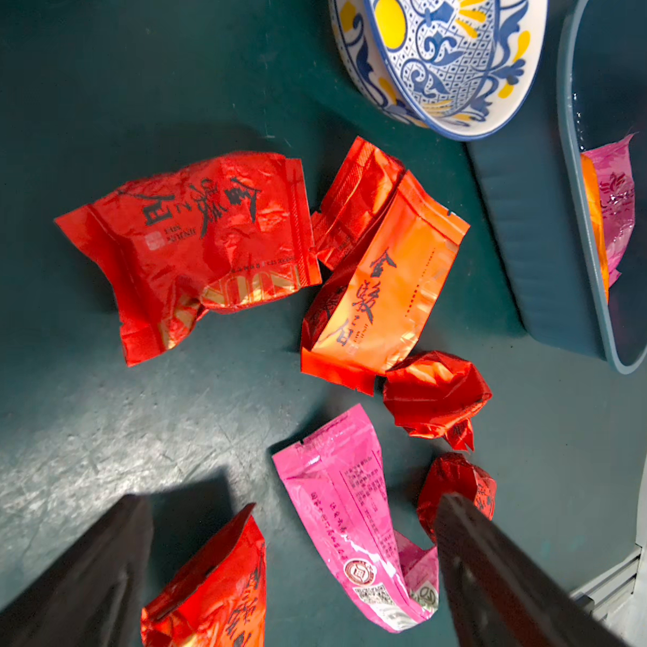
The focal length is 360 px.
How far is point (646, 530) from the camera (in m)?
0.575
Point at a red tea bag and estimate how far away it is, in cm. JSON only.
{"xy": [197, 239], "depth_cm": 12.7}
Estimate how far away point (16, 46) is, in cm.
11.6
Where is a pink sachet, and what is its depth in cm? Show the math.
Pixel: (610, 158)
Edge pixels: (608, 144), (610, 285)
Size in the image = sqrt((610 - 608)**2 + (285 - 144)**2) = 141 px
Physical size ~ 11.1 cm
Distance = focal length * physical size / size in the image = 360 * 11.1 / 141 = 28.3 cm
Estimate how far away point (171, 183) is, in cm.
12.4
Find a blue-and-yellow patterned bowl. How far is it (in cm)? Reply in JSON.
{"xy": [438, 59], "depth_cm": 19.1}
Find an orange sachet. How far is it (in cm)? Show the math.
Pixel: (370, 311)
Edge pixels: (323, 378), (446, 208)
Size in the image = sqrt((446 - 323)**2 + (378 - 208)**2) = 210 px
Physical size ~ 9.9 cm
Distance = focal length * physical size / size in the image = 360 * 9.9 / 210 = 17.0 cm
